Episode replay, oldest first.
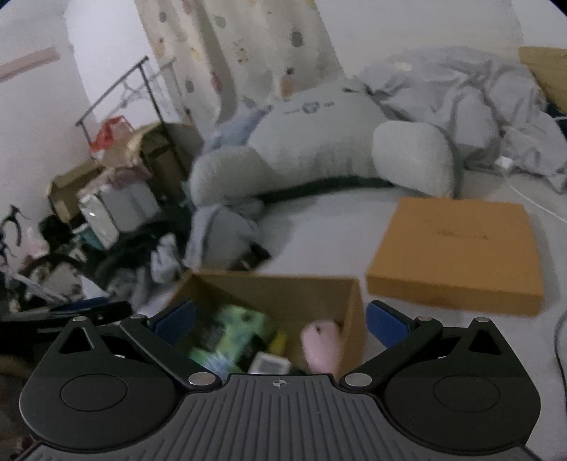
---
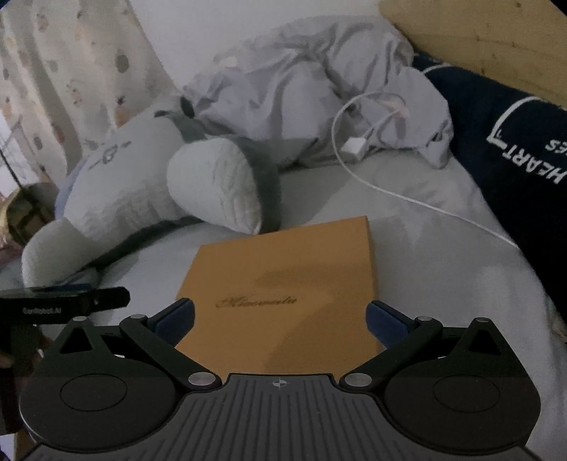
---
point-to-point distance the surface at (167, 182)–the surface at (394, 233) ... 46.1 cm
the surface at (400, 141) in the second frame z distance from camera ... 53.1 cm
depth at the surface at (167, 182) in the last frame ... 53.4 cm
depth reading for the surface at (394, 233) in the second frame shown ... 38.7 cm
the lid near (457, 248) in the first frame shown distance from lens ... 37.1 cm
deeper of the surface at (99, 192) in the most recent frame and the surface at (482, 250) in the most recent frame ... the surface at (99, 192) in the most recent frame
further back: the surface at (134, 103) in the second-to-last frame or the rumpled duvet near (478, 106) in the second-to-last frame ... the surface at (134, 103) in the second-to-last frame
